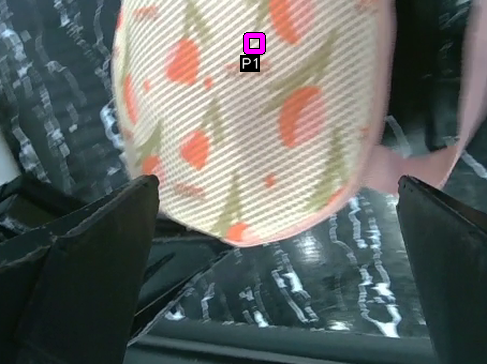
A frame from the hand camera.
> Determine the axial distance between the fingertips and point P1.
70 millimeters
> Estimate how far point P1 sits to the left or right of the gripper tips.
9 millimeters left
